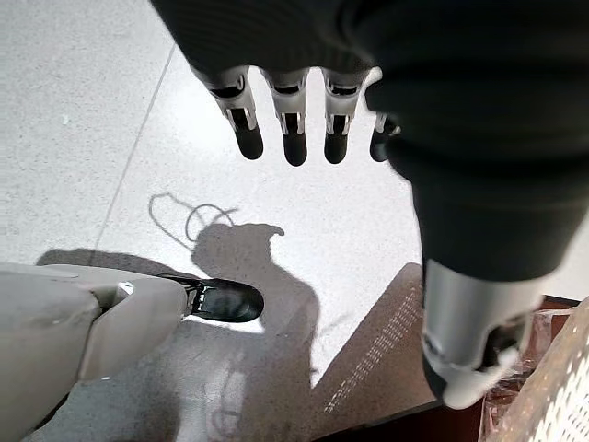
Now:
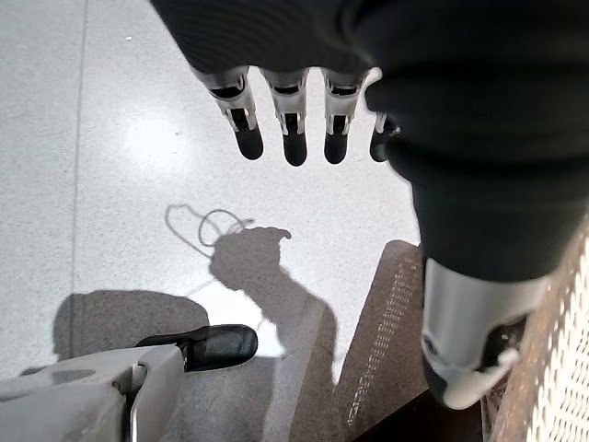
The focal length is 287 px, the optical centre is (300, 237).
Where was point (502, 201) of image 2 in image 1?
on the gripper
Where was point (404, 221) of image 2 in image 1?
hidden
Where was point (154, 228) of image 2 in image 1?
[203, 176]
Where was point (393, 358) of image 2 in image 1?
[379, 375]
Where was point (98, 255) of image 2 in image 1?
[146, 181]
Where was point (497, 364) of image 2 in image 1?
on the gripper
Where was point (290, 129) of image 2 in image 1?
on the gripper
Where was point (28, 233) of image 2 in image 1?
[93, 140]
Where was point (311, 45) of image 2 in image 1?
on the gripper
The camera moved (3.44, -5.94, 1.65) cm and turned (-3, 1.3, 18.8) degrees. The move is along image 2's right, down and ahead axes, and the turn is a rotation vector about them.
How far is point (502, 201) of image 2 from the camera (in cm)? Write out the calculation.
In image 1: it moves with the camera, so can't triangulate
Depth ≈ 5.3 cm
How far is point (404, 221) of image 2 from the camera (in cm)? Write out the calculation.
In image 1: hidden, so can't triangulate
Depth ≈ 61.8 cm
